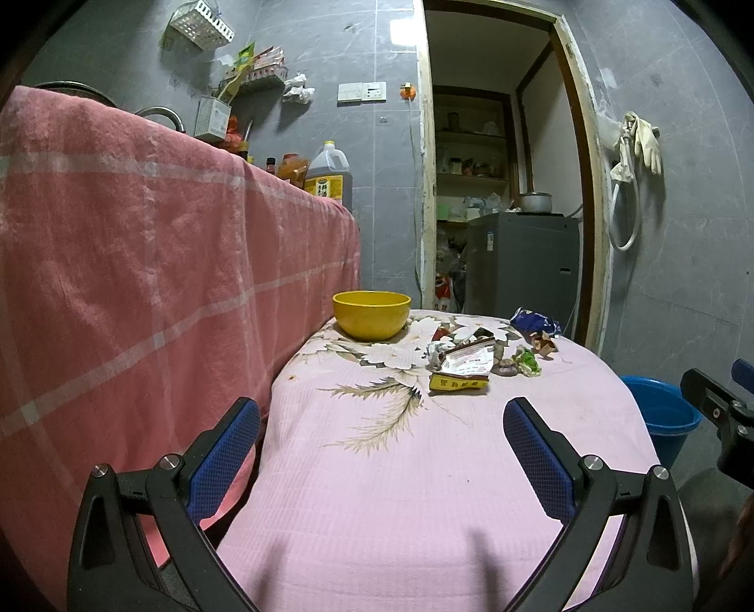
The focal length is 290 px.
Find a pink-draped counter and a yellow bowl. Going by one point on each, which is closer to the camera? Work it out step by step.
Pink-draped counter: at (141, 259), depth ≈ 12.3 cm
Yellow bowl: at (370, 314), depth ≈ 45.6 cm
Depths: 12.3 < 45.6
Closer to the camera: pink-draped counter
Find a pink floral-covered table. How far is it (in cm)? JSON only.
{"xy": [401, 471], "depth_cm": 18.9}
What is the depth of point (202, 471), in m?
0.063
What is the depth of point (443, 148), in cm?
195.9
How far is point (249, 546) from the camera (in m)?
0.115
